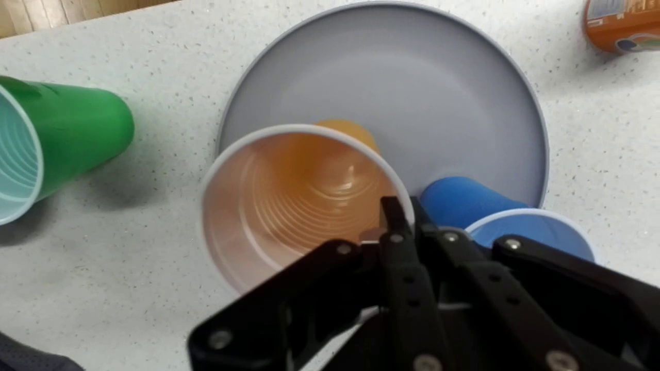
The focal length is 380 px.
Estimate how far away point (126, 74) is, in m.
0.311
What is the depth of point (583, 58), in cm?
28.4
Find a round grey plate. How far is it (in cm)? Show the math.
Pixel: (383, 65)
Endpoints: (253, 63), (545, 130)
Size in pixels = sqrt((545 - 253)^2 + (130 - 63)^2) = 300 px
Actual size: about 22.8 cm
Distance from the camera = focal length * actual size / size in pixels = 380 * 22.8 / 300 = 28.9 cm
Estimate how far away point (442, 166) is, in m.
0.310
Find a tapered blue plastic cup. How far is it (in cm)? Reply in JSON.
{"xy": [464, 205], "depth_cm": 23.6}
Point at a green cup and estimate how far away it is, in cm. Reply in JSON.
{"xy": [67, 128], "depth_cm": 23.3}
